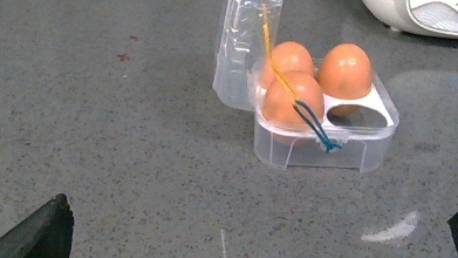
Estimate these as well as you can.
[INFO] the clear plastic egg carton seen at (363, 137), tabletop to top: 3.8 centimetres
